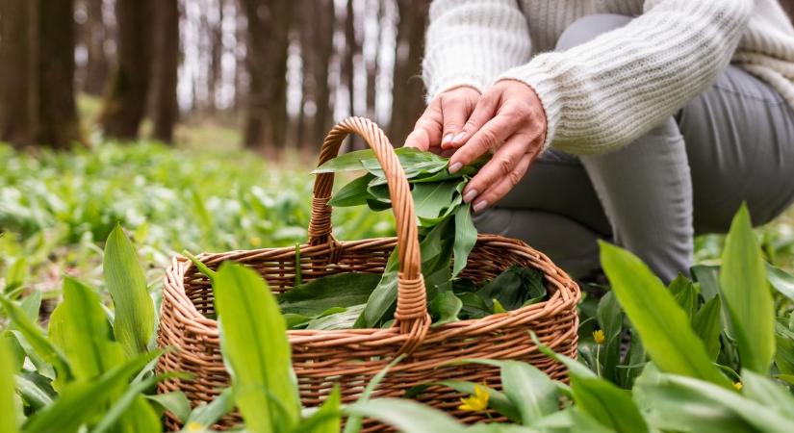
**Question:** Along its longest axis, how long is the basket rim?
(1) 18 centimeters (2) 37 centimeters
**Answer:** (2) 37 centimeters

